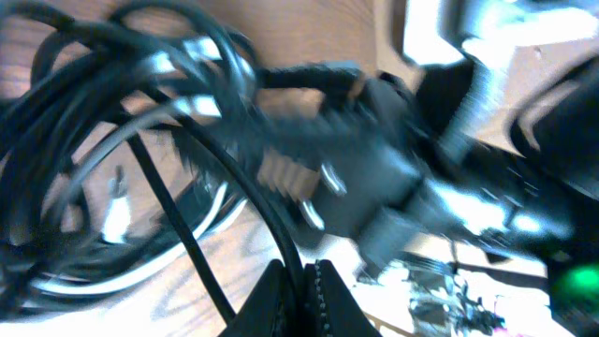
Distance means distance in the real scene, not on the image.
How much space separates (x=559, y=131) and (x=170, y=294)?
0.39 meters

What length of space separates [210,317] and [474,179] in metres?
0.38

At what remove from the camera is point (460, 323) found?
6.603ft

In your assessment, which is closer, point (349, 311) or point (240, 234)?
point (349, 311)

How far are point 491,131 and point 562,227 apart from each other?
67.2cm

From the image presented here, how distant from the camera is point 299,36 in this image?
1.806ft

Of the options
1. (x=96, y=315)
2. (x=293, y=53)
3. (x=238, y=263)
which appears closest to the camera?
(x=96, y=315)

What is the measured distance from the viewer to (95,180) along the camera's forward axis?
0.945 feet

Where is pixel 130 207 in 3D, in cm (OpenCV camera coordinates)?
(-17.9, 4.0, 31.6)

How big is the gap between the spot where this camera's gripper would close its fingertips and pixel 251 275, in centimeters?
39.9

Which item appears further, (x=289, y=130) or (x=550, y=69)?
(x=550, y=69)

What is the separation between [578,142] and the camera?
127mm

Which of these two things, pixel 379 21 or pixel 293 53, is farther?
pixel 379 21

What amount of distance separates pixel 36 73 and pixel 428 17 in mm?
301

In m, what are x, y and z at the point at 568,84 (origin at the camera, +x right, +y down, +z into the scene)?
(0.122, -0.039, 0.138)

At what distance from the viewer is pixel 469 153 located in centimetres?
14.7

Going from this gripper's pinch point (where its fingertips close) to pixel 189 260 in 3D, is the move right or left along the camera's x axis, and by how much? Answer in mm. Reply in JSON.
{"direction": "left", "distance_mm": 138}

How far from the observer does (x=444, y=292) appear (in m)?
2.19

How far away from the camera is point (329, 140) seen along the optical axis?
0.364ft

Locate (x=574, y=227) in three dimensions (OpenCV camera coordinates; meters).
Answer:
(0.138, 0.029, 0.152)

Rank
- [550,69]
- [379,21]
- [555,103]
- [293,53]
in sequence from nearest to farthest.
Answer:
1. [555,103]
2. [293,53]
3. [550,69]
4. [379,21]

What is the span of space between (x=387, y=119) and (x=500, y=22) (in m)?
0.05

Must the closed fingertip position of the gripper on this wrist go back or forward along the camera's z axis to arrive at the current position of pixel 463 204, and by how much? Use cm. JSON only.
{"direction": "forward", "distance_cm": 4.5}

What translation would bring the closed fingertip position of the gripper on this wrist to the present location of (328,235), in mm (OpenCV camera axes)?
(13, -5, 35)

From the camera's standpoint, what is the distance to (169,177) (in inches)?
13.86

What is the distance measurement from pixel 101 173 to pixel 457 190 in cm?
30.7

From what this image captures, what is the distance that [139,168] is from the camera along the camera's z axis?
32.2 centimetres
